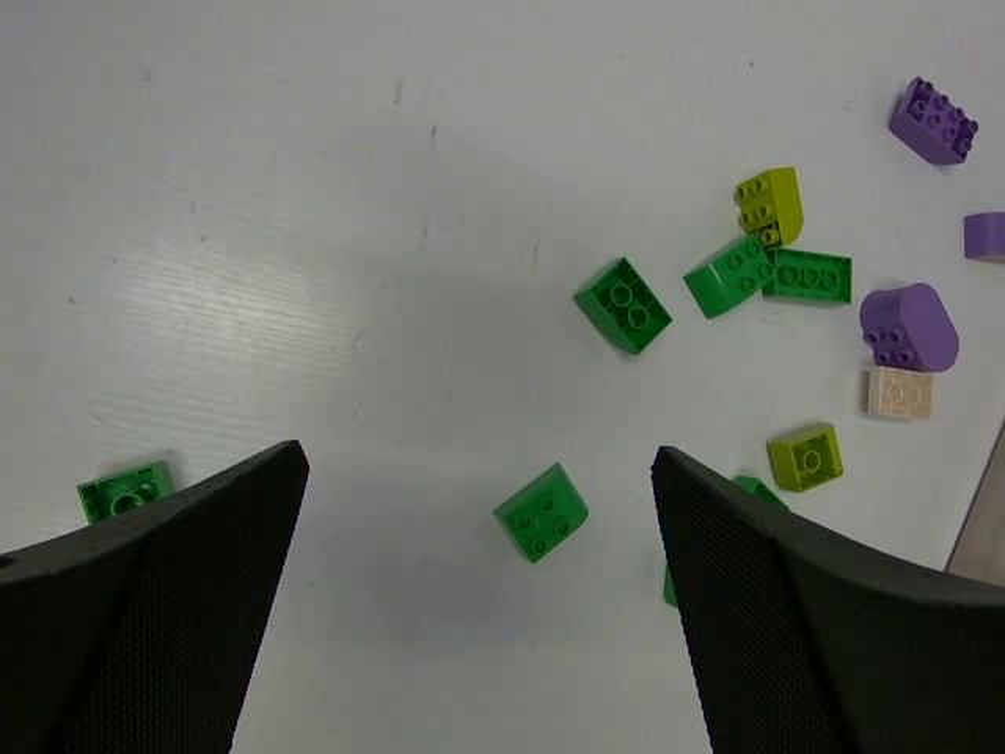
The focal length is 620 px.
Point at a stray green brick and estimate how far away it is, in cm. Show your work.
Location: (616, 299)
Edges: (597, 276), (651, 341)
Size in the image = √((651 - 597)² + (341 - 276)²) = 85 px
Actual size ≈ 4.9 cm
Depth = focal length · actual size / size in the image = 620 · 4.9 / 85 = 35.7 cm
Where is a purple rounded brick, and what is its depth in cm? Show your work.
Location: (908, 330)
Edges: (901, 287), (917, 369)
Size in the image = √((917 - 901)² + (369 - 287)²) = 84 px
Actual size ≈ 5.6 cm
Depth = focal length · actual size / size in the image = 620 · 5.6 / 84 = 41.3 cm
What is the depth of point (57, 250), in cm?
28.1
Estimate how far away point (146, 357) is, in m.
0.29
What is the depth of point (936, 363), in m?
0.40
